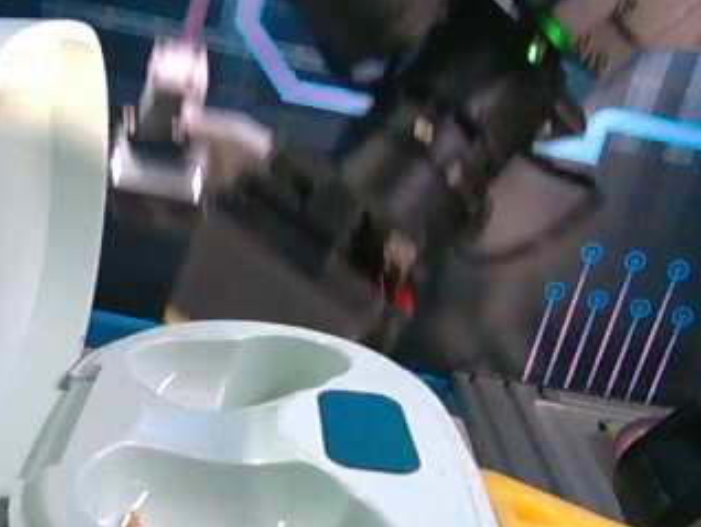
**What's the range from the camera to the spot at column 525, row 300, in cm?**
73 centimeters

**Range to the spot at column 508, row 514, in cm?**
8 centimeters

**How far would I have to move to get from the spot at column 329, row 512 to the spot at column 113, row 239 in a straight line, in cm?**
64 centimeters

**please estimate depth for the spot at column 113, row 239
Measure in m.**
0.68 meters

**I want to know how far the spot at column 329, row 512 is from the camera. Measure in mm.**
71 millimeters

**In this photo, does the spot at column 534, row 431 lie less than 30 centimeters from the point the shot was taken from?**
nope

